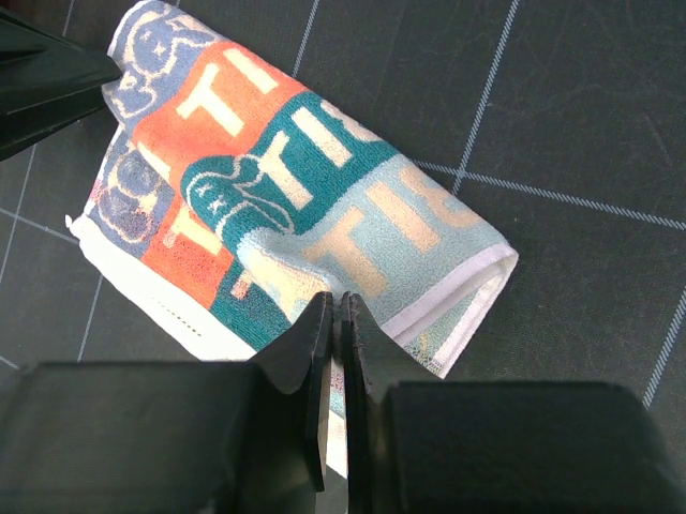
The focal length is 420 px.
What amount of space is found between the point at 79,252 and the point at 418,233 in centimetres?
24.8

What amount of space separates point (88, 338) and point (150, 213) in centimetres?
10.7

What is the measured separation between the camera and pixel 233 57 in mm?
234

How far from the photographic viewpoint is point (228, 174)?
21.2 centimetres

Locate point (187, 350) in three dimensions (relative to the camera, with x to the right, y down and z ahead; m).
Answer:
(-0.099, 0.059, 0.262)

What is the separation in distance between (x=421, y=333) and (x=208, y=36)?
8.13 inches

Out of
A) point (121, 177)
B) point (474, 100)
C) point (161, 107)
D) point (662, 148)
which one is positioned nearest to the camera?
point (662, 148)

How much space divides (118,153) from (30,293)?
140 mm

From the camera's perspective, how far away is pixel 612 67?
0.19 meters

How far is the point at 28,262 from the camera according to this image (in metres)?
0.32

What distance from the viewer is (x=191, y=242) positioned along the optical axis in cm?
25.3

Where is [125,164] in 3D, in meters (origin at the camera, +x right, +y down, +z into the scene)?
(-0.141, -0.059, 0.268)

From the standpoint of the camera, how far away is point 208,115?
23.2 cm

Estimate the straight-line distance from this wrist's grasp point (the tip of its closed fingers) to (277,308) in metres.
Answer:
0.09

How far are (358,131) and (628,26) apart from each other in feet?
0.42

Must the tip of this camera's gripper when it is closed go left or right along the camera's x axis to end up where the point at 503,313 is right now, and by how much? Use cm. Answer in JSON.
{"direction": "right", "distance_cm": 7.7}

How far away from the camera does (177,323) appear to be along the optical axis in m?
0.25

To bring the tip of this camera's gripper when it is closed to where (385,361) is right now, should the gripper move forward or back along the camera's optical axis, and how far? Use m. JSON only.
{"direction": "back", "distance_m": 0.062}

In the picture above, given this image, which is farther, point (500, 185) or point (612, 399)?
point (500, 185)

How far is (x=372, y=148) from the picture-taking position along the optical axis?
20.6 centimetres

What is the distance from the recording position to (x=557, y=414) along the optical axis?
32 mm

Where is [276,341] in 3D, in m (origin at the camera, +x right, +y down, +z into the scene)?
(-0.016, 0.020, 0.098)

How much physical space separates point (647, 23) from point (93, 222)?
1.059 ft

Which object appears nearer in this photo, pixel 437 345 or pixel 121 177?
pixel 437 345

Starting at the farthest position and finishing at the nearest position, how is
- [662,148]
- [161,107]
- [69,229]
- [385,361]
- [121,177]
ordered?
[69,229]
[121,177]
[161,107]
[662,148]
[385,361]

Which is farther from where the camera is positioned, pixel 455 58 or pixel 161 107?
pixel 161 107

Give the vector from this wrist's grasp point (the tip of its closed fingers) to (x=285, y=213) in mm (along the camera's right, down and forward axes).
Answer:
(-26, -39, 58)
